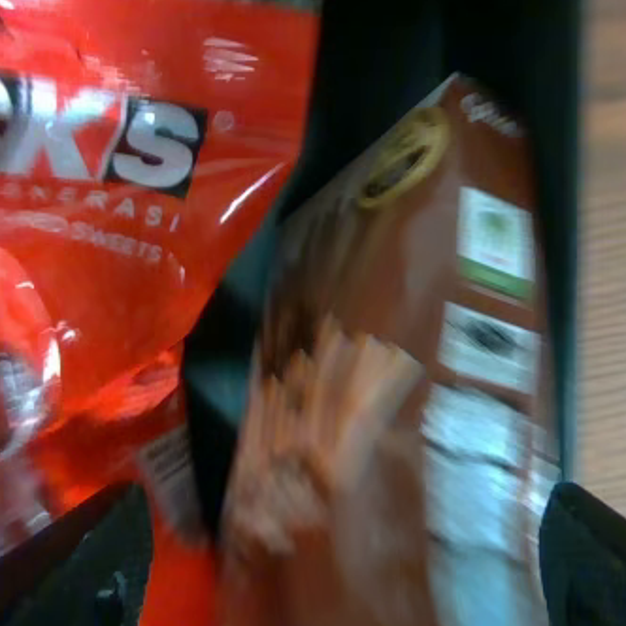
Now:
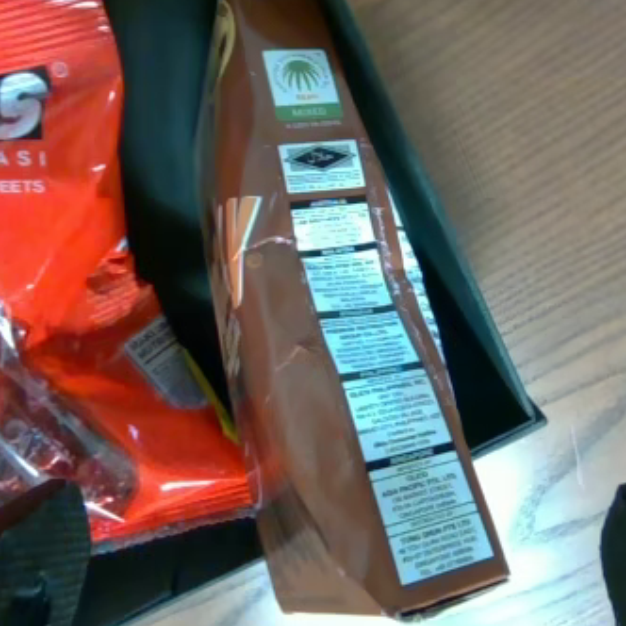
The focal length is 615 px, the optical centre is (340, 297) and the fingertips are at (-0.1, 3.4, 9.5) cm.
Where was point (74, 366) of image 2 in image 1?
[76, 469]
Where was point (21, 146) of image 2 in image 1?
[156, 200]
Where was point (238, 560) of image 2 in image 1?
out of view
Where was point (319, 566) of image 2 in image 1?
out of view
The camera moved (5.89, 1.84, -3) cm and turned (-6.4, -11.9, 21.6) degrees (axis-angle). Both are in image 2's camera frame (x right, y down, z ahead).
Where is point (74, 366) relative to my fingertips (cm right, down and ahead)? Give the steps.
Same point in image 1: (76, 469)
Lens distortion: small
With the camera's turn undone = (76, 469) rotated by (6.4, 11.9, -21.6) degrees = (281, 446)
Disparity in x = 281 − 74 = 207 px
Pixels from centre = 281 − 340 = -59 px
Depth = (focal length × move right − pixels from centre × move ahead) ÷ disparity = (615 × 5.89 − (-59) × (-3)) ÷ 207 = (3622.35 − 177) ÷ 207 = 3445.35 ÷ 207 = 16.6 cm
Right of the camera = (x − centre x) × depth ÷ focal length = (74 − 340) × 16.6 ÷ 615 = -7.2 cm
Down from the camera = (y − centre y) × depth ÷ focal length = (366 − 297) × 16.6 ÷ 615 = 1.9 cm
From the fingertips = (right, down, depth) − fingertips = (-7.2, 1.9, 16.6) − (-0.1, 3.4, 9.5) = (-7.1, -1.5, 7.1) cm
Between the fingers? no
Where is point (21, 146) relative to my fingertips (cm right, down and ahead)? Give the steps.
Same point in image 1: (156, 200)
Lens distortion: small
With the camera's turn undone = (156, 200) rotated by (6.4, 11.9, -21.6) degrees = (250, 185)
Disparity in x = 250 − 21 = 229 px
Pixels from centre = 250 − 340 = -90 px
Depth = (focal length × move right − pixels from centre × move ahead) ÷ disparity = (615 × 5.89 − (-90) × (-3)) ÷ 229 = (3622.35 − 270) ÷ 229 = 3352.35 ÷ 229 = 14.6 cm
Right of the camera = (x − centre x) × depth ÷ focal length = (21 − 340) × 14.6 ÷ 615 = -7.6 cm
Down from the camera = (y − centre y) × depth ÷ focal length = (146 − 297) × 14.6 ÷ 615 = -3.6 cm
From the fingertips = (right, down, depth) − fingertips = (-7.6, -3.6, 14.6) − (-0.1, 3.4, 9.5) = (-7.5, -7.0, 5.1) cm
Between the fingers? no
